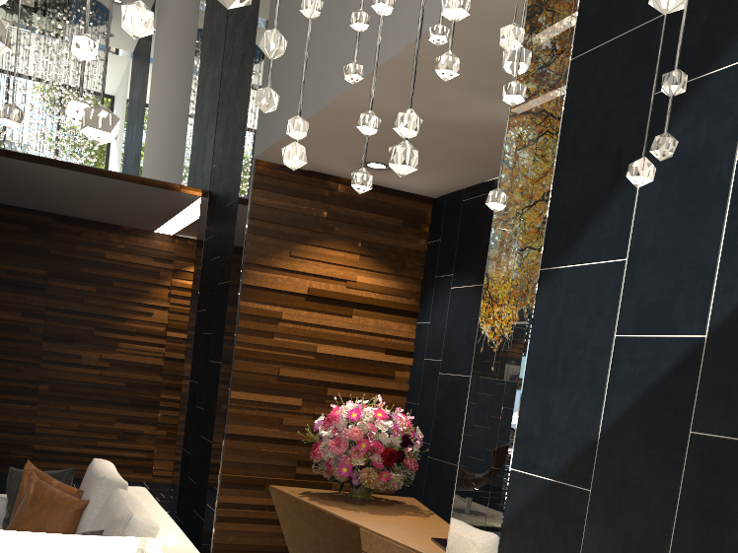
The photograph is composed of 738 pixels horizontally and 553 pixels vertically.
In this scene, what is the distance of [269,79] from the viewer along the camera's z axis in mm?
1558

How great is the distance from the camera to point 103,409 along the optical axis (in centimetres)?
935

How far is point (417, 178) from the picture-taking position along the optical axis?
572cm

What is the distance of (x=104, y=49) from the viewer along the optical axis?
6.80 meters

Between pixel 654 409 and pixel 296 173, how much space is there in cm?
424

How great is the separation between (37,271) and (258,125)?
454cm

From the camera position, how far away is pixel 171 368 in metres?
9.66

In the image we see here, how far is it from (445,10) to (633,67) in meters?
0.95

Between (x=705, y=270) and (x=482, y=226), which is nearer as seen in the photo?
(x=705, y=270)

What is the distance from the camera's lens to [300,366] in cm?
578

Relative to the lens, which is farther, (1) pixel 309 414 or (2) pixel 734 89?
(1) pixel 309 414

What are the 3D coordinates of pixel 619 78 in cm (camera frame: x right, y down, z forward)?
(61, -47, 226)

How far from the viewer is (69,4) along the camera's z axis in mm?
6733

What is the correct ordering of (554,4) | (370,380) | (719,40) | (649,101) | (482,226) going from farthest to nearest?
(370,380)
(482,226)
(554,4)
(649,101)
(719,40)

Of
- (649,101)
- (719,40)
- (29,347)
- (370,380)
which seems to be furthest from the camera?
(29,347)

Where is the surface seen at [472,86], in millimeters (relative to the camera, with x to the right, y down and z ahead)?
(443, -791, 3944)

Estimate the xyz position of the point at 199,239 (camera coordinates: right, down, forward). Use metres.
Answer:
(-1.38, -0.29, 7.16)

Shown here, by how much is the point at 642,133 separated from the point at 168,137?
17.5ft

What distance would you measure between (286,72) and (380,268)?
1.44 meters

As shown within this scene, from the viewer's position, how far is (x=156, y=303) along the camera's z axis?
31.7 feet

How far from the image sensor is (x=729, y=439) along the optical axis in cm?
166

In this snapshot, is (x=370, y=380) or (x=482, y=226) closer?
(x=482, y=226)

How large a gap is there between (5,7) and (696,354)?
610 centimetres
